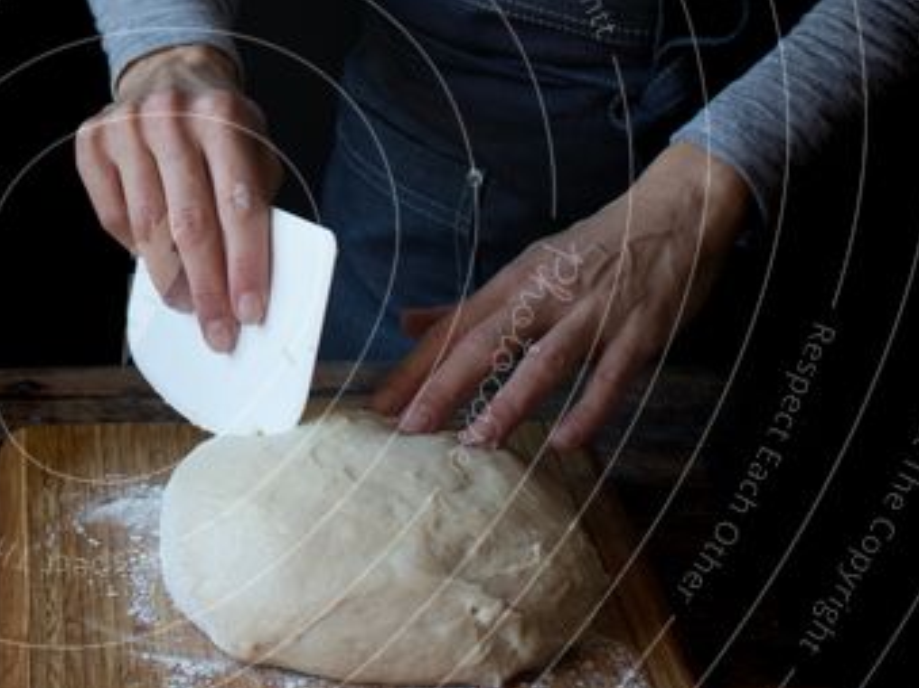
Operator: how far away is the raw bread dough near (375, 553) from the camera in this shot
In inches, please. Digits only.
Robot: 65.6
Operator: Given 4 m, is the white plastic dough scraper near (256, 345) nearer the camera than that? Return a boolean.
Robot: true
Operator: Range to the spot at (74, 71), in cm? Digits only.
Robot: 216.4
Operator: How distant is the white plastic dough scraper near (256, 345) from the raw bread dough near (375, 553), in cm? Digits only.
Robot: 16.7
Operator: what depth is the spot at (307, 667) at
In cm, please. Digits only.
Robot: 166.2
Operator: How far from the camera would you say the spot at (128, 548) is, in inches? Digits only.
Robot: 69.4
